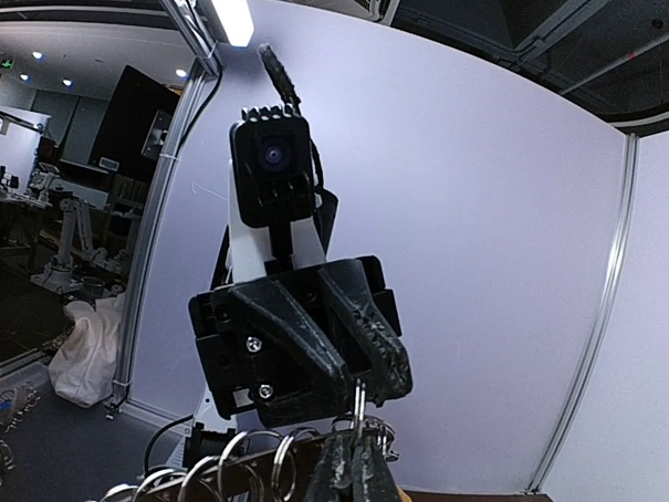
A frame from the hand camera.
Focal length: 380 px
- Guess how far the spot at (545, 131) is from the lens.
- 72.1 cm.
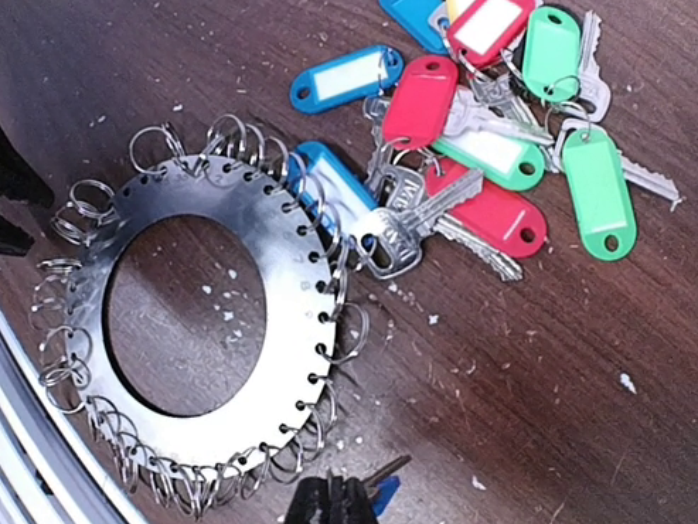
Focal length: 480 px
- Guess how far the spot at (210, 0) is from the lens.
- 21.5 cm.
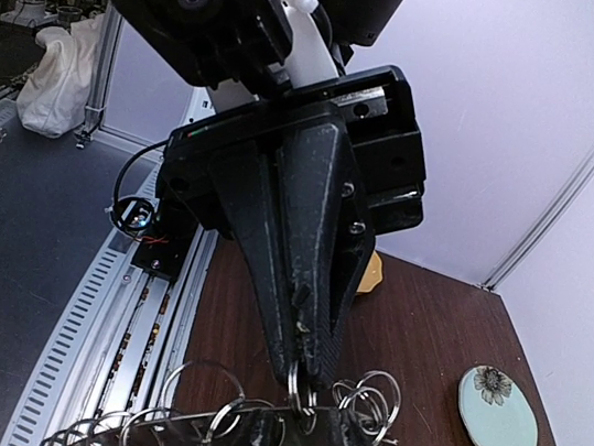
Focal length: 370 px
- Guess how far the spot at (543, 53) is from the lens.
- 55.8 cm.
